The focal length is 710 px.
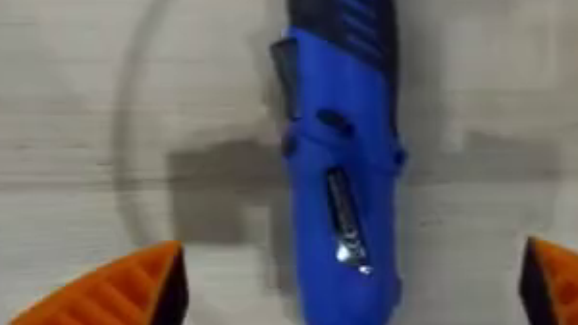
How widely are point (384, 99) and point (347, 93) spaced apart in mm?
17

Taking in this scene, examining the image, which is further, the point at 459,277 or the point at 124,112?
the point at 459,277

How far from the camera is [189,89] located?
332 mm

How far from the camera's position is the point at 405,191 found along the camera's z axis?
0.346 metres

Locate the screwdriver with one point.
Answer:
(338, 116)

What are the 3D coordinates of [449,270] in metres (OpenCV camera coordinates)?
(0.083, 0.055, 0.354)

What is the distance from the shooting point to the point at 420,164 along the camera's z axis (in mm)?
345

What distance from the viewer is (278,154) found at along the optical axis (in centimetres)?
33.9

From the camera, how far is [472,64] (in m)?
0.338

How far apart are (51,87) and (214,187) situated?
0.279ft

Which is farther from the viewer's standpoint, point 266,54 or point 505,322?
point 505,322

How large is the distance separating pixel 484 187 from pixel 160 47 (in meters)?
0.169

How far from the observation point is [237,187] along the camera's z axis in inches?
13.41

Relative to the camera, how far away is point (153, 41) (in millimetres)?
328

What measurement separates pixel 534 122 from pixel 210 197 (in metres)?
0.163

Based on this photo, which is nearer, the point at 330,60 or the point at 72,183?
the point at 330,60

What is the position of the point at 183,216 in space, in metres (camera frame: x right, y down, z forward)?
(-0.050, 0.026, 0.341)

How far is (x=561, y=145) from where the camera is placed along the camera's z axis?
347 millimetres
